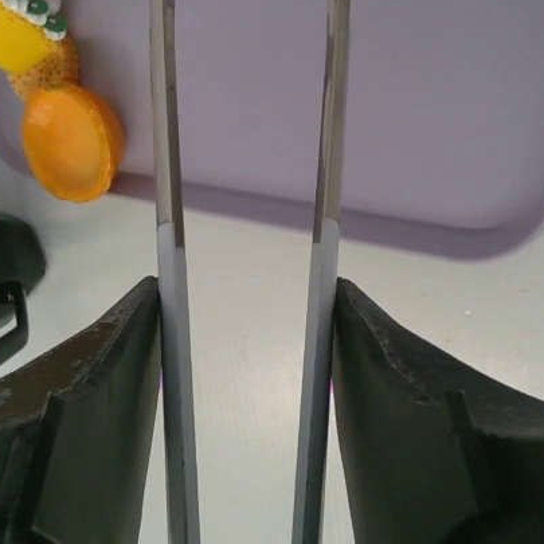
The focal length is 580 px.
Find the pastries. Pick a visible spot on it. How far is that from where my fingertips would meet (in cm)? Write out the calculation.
Where the fingertips would meet: at (248, 287), depth ≈ 14.9 cm
Pastries: at (71, 141), depth ≈ 29.7 cm
Forward = object depth - fingertip depth = 29.7 - 14.9 = 14.8 cm
Right of the fingertips ≈ -9.2 cm
Down from the fingertips ≈ -5.8 cm
Straight-line distance = √(forward² + right² + down²) = √(14.8² + (-9.2)² + (-5.8)²) = 18.4 cm
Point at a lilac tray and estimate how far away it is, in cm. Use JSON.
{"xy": [460, 61], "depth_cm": 22.5}
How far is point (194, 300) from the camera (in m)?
0.320
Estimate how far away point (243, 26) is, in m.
0.262
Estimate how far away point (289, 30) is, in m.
0.253
